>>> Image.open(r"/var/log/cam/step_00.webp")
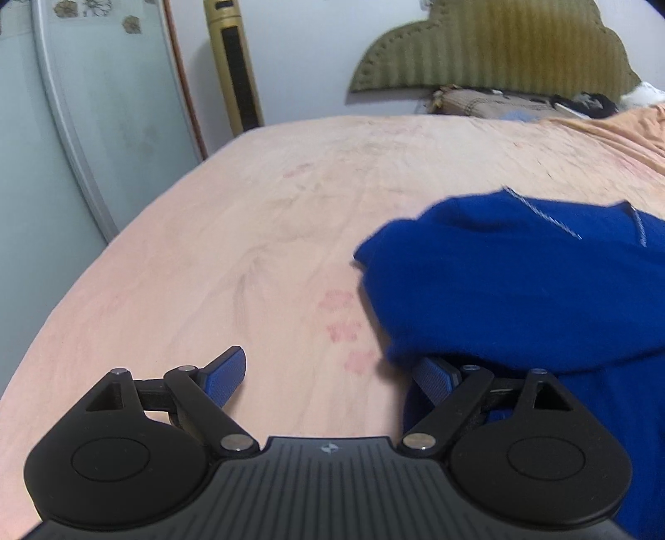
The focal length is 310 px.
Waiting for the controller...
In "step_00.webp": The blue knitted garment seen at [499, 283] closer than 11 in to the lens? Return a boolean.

true

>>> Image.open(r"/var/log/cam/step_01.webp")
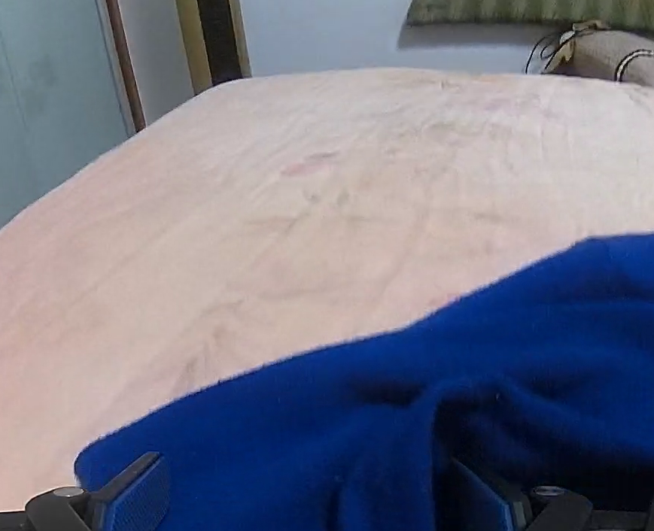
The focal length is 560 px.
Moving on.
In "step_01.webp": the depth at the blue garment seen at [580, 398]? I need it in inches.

6.0

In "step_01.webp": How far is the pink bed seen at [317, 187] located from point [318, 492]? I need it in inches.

9.9

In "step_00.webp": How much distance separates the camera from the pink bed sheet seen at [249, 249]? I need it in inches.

10.5

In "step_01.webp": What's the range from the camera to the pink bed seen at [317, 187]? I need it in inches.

14.4

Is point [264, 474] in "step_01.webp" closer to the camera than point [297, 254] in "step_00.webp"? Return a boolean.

true

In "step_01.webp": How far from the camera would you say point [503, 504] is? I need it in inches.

3.9

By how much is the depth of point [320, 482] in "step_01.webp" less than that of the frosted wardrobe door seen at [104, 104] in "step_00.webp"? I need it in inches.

19.1

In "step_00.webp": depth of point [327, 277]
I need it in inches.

8.9

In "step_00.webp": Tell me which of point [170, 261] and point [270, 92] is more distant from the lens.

point [270, 92]

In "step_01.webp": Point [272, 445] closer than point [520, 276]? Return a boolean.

true

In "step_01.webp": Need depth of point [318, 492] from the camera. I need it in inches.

5.6

